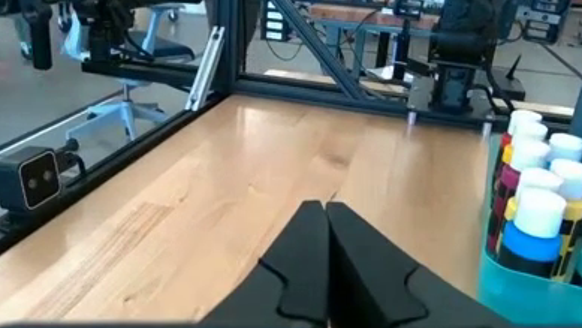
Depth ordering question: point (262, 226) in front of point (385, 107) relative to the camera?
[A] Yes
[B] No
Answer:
[A] Yes
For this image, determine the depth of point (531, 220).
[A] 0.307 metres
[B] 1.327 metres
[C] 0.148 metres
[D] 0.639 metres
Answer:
[A] 0.307 metres
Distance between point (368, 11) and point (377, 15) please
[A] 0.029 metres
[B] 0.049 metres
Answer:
[B] 0.049 metres
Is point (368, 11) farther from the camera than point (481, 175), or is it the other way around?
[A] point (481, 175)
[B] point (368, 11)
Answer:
[B] point (368, 11)
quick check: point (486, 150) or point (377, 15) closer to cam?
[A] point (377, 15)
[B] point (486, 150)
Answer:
[B] point (486, 150)
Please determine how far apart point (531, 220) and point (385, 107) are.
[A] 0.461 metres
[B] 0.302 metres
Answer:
[A] 0.461 metres
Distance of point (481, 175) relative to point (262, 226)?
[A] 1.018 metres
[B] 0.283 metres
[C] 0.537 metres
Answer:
[B] 0.283 metres
